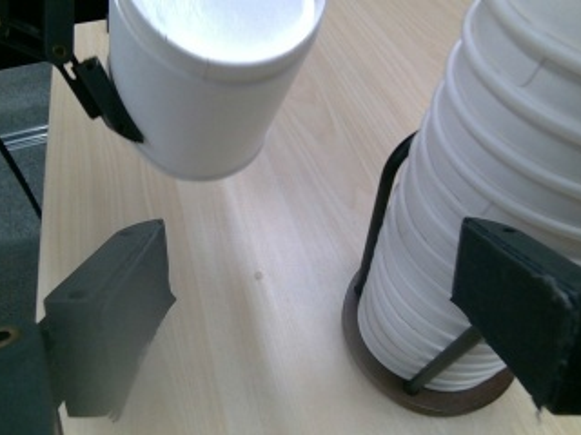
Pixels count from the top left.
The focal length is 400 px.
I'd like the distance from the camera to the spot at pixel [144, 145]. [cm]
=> 17.4cm
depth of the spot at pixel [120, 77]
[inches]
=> 5.8in
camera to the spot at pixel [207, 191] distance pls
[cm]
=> 32.5cm
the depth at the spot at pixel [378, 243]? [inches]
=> 7.8in
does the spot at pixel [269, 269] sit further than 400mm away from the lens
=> Nope
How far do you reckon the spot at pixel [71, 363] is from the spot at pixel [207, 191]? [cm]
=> 26.8cm
